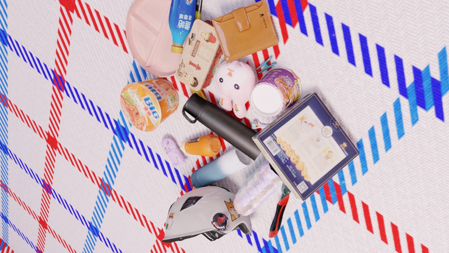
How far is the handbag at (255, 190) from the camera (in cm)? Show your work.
Edge pixels: (235, 210), (273, 171)
Actual size: about 14.5 cm
Size in the image = sqrt((273 - 235)^2 + (210 - 171)^2) = 54 px
Focal length: about 320 px
Depth = focal length * actual size / size in the image = 320 * 14.5 / 54 = 85.9 cm
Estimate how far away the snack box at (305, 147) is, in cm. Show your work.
Edge pixels: (282, 113), (332, 178)
Actual size: about 18.9 cm
Size in the image = sqrt((332 - 282)^2 + (178 - 113)^2) = 82 px
Depth = focal length * actual size / size in the image = 320 * 18.9 / 82 = 73.8 cm
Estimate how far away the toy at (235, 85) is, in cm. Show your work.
Edge pixels: (238, 60), (238, 117)
Actual size: about 15.0 cm
Size in the image = 117 - 60 = 57 px
Depth = focal length * actual size / size in the image = 320 * 15.0 / 57 = 84.2 cm
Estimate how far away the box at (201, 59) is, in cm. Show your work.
Edge pixels: (211, 22), (184, 84)
Actual size: about 17.8 cm
Size in the image = sqrt((211 - 184)^2 + (84 - 22)^2) = 68 px
Depth = focal length * actual size / size in the image = 320 * 17.8 / 68 = 83.8 cm
